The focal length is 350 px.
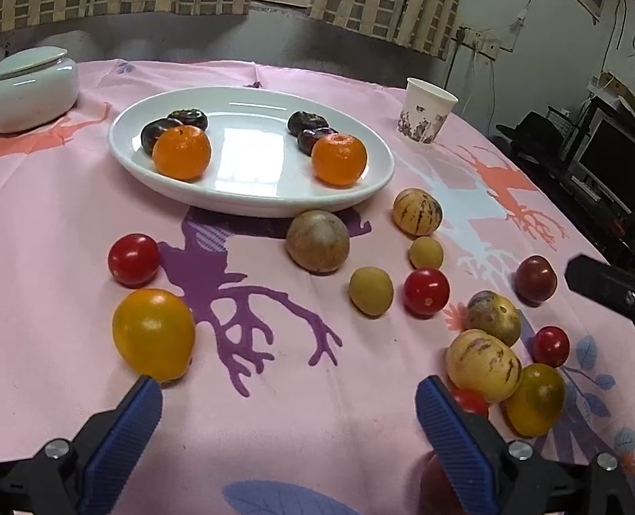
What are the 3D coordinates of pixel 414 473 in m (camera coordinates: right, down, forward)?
(0.048, 0.100, 0.136)

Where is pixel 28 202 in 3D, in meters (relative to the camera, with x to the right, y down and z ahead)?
(-0.218, -0.047, 0.195)

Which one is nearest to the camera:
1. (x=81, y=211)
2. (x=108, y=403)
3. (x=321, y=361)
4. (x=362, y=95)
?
(x=108, y=403)

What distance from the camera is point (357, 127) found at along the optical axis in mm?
359

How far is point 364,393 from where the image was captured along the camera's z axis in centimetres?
16.3

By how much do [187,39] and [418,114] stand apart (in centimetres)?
79.7

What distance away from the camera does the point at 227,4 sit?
2.406 feet

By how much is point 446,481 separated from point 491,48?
1445 millimetres

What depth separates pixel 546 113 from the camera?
4.155ft

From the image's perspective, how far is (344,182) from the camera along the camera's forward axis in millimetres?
282

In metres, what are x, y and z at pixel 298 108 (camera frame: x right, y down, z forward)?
(-0.019, -0.176, 0.382)

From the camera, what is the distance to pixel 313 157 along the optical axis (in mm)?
281

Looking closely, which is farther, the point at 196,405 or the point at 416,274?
the point at 416,274

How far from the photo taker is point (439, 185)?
0.367 metres

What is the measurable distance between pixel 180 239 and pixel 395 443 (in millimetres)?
172

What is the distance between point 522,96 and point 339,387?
1.568m

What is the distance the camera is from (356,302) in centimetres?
19.8

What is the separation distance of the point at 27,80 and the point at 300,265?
0.367 m

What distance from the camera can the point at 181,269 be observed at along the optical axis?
0.627 ft

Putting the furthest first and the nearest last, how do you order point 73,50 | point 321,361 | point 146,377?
1. point 73,50
2. point 321,361
3. point 146,377

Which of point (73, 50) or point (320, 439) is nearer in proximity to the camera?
point (320, 439)

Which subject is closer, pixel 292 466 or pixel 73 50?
pixel 292 466

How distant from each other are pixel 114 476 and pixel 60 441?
0.017m
